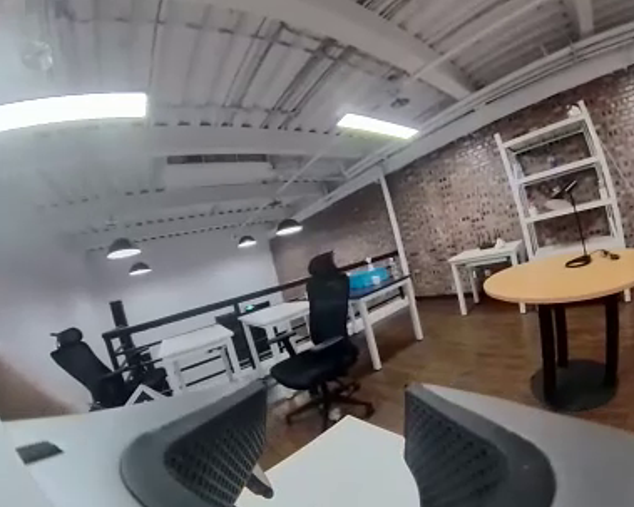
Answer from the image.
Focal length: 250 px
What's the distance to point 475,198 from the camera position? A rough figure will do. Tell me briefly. 3.2 metres.
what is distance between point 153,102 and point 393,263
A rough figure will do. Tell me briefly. Best guess: 3.0 metres.
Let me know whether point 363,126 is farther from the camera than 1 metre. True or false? True.
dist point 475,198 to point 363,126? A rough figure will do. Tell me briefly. Estimated: 2.0 metres.
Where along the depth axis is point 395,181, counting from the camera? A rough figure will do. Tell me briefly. Estimated at 4.2 metres.
